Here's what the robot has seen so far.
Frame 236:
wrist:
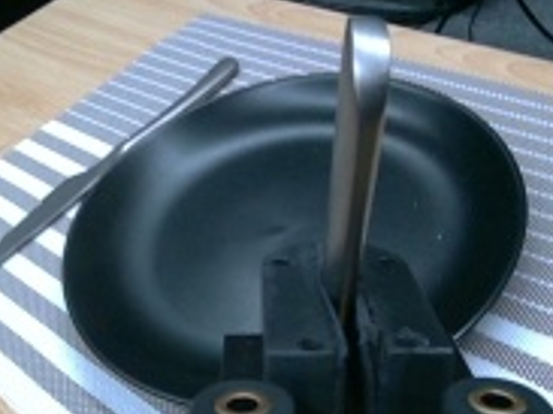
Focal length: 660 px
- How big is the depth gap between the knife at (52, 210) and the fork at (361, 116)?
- approx. 301 millimeters
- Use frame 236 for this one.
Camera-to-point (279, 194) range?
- approx. 337 millimeters
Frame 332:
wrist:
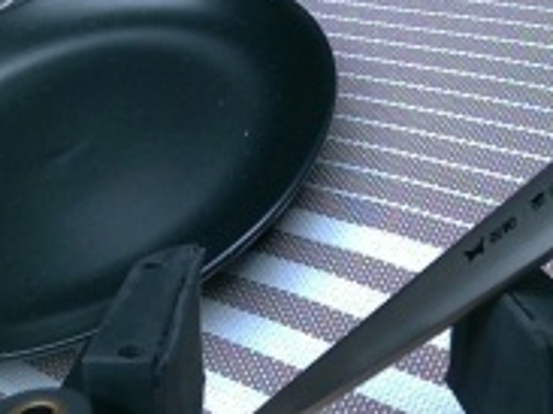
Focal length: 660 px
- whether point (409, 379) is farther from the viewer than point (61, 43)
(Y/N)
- N
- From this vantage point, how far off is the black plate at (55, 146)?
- approx. 269 millimeters
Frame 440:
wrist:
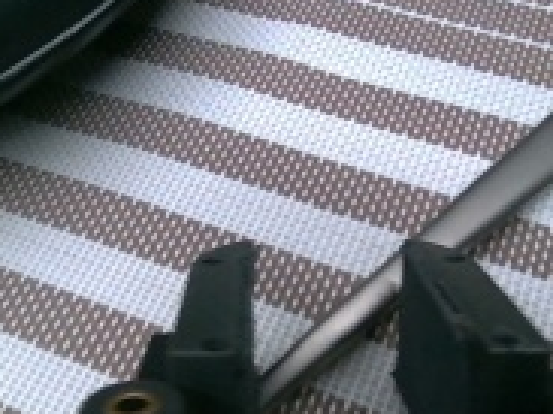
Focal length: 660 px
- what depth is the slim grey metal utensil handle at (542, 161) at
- approx. 125 millimeters
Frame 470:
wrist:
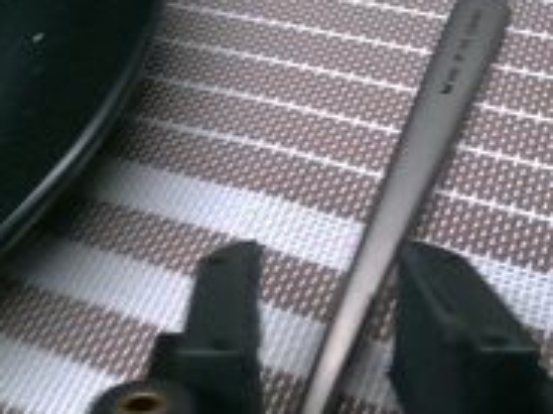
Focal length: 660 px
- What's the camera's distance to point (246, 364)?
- approx. 68 millimeters
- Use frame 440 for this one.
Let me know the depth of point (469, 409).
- approx. 68 millimeters
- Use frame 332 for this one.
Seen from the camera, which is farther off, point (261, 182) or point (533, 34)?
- point (533, 34)
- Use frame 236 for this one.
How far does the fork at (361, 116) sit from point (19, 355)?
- approx. 277 millimeters
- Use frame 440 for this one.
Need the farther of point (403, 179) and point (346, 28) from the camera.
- point (346, 28)
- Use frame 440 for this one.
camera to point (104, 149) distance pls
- approx. 138 millimeters
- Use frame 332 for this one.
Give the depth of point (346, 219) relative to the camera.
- approx. 224 millimeters
